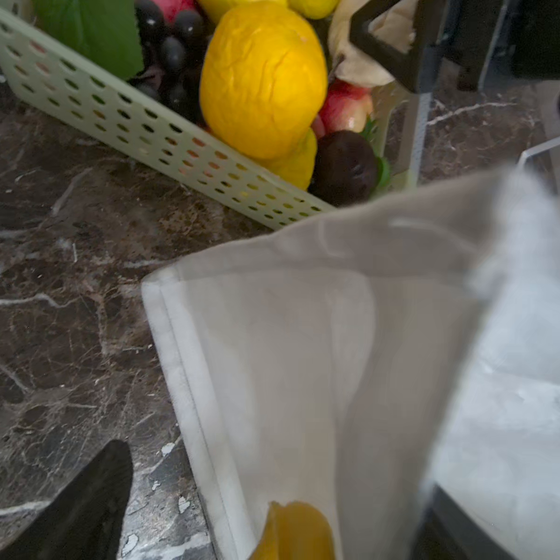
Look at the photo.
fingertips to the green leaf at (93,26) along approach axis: 13.7 centimeters
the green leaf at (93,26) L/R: left
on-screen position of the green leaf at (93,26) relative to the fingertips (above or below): above
